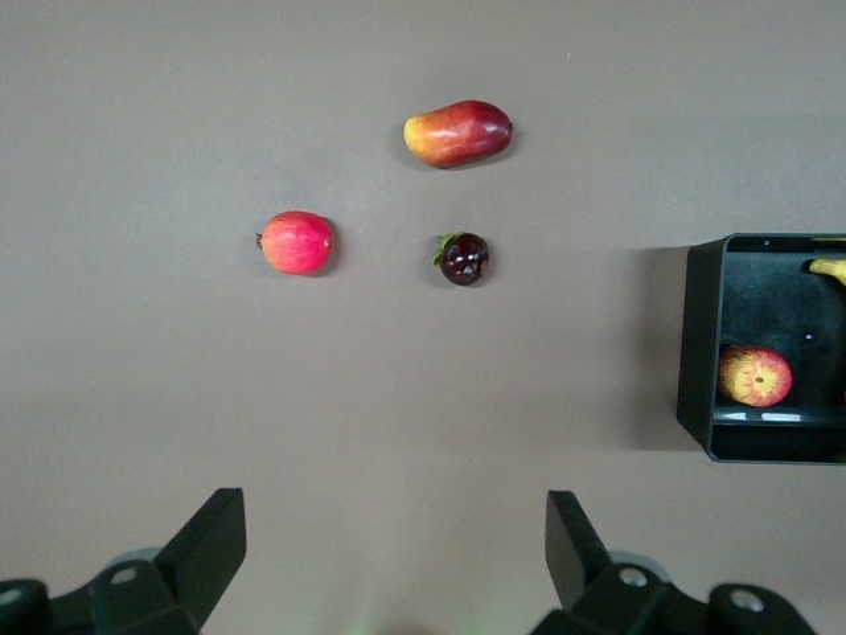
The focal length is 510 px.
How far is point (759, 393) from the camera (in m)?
0.564
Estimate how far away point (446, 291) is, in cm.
64.1
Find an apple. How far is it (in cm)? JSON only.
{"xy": [754, 375], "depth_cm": 56.3}
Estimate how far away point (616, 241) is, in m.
0.621
